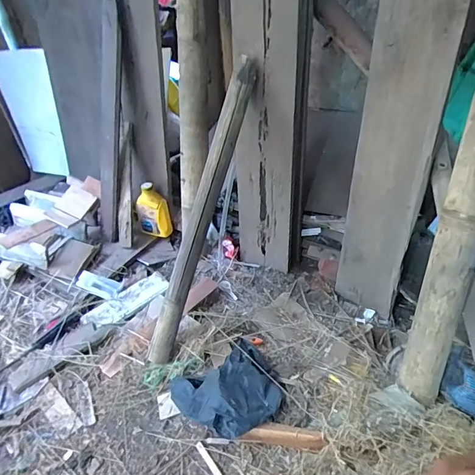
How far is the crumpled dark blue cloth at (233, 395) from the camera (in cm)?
90.8
